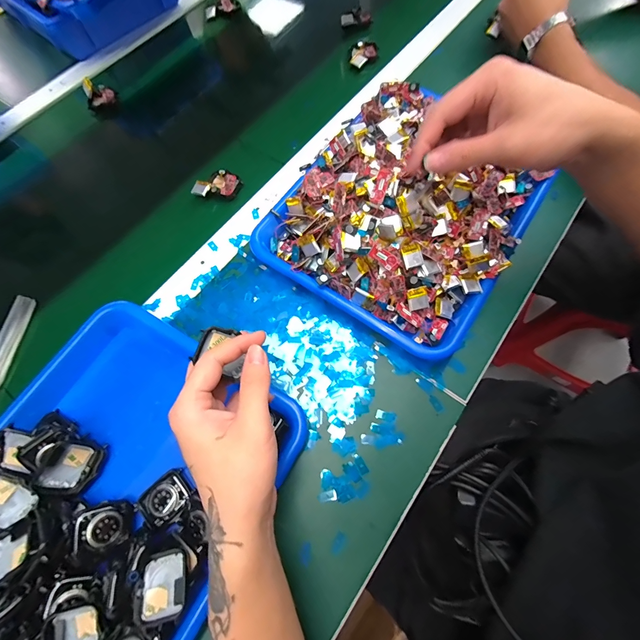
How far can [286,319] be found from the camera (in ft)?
1.159

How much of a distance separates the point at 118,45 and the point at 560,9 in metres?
0.667

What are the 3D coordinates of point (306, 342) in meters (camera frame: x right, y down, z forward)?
(-0.014, 0.024, 0.343)

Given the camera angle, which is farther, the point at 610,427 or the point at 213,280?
the point at 213,280

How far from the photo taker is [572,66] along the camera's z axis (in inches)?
15.57

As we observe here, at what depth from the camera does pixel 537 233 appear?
379 millimetres

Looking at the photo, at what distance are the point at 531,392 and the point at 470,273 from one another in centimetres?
25.8

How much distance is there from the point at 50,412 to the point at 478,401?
1.732 feet

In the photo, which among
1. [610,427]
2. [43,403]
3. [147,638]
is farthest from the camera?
[43,403]

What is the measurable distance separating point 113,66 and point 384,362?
26.39 inches

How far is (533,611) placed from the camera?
264mm

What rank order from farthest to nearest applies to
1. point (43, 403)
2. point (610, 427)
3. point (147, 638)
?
point (43, 403)
point (610, 427)
point (147, 638)

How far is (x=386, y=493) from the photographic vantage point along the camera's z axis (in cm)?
29.0

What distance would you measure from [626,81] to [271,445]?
91.3 centimetres

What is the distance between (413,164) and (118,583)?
1.303 feet

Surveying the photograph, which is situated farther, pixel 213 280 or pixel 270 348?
pixel 213 280

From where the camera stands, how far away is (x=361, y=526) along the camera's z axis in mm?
281

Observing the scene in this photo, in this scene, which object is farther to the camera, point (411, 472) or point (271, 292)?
point (271, 292)

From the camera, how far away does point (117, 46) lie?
1.776 ft

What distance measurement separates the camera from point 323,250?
1.106 feet

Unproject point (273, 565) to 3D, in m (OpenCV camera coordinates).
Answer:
(-0.031, 0.165, 0.217)

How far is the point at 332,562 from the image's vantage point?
273mm

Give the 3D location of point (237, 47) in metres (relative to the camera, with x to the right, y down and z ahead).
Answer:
(-0.260, -0.863, 1.025)
